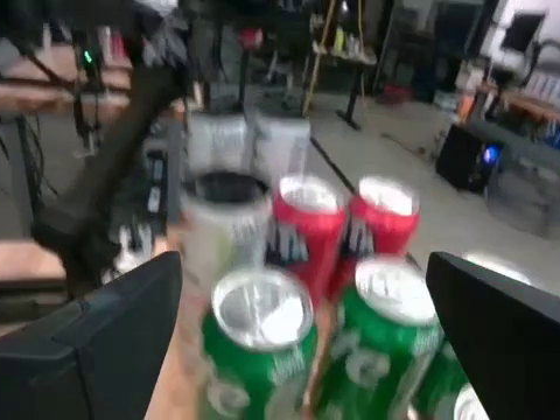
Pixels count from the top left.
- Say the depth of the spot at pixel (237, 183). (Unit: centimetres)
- The spot at pixel (237, 183) sits about 24.8 centimetres away.
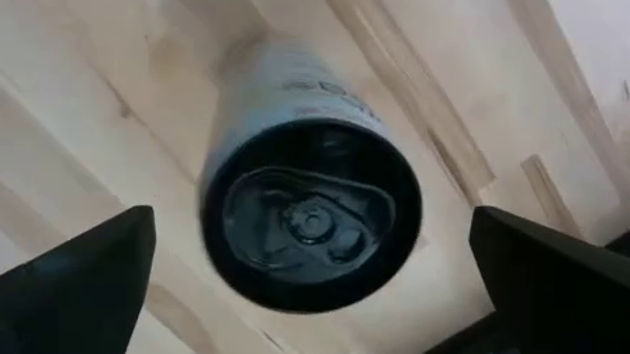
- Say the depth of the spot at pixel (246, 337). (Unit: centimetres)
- The spot at pixel (246, 337) sits about 32.2 centimetres away.
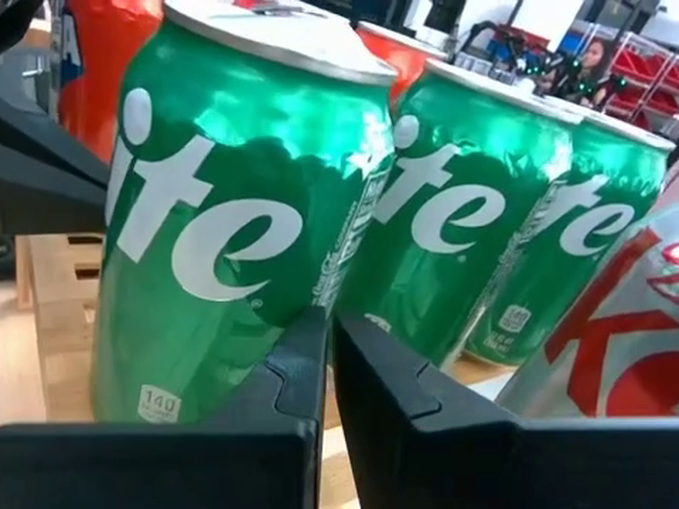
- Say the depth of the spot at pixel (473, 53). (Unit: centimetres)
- The spot at pixel (473, 53) sits about 355.9 centimetres away.
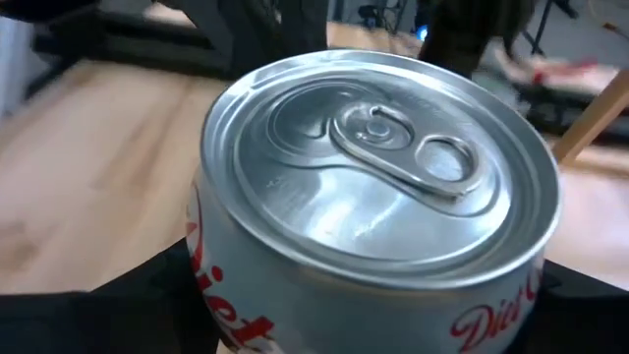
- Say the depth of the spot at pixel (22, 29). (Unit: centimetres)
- The spot at pixel (22, 29) sits about 27.2 centimetres away.
